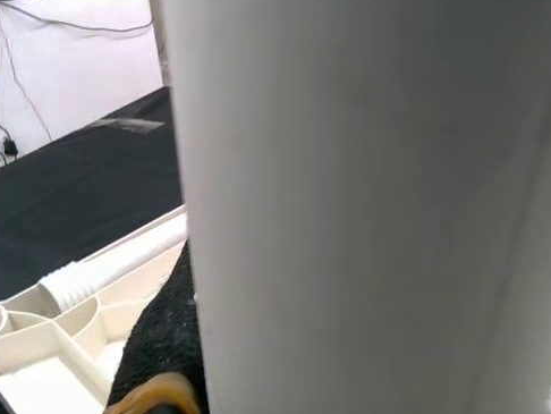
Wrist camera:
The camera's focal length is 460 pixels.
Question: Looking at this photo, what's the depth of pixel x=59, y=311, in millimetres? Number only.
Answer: 382

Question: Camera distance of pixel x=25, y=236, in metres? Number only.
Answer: 0.529

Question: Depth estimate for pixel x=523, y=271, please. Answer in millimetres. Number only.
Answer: 57

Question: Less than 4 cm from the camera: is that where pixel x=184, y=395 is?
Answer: no

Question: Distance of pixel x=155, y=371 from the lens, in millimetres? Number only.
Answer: 67

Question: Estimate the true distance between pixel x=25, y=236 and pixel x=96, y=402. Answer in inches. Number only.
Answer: 11.3

